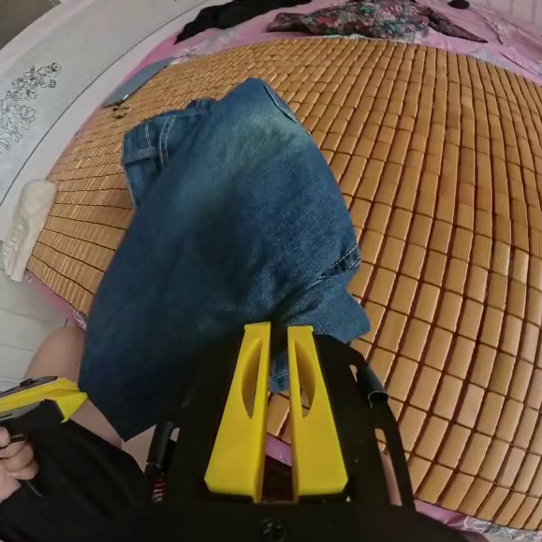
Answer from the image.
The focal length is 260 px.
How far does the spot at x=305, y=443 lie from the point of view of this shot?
The spot at x=305, y=443 is at a depth of 59 millimetres.
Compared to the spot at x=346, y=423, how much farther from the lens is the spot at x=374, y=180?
The spot at x=374, y=180 is more remote from the camera than the spot at x=346, y=423 by 240 millimetres.
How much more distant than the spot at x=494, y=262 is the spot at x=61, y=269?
The spot at x=61, y=269 sits deeper in the scene than the spot at x=494, y=262, by 229 millimetres.
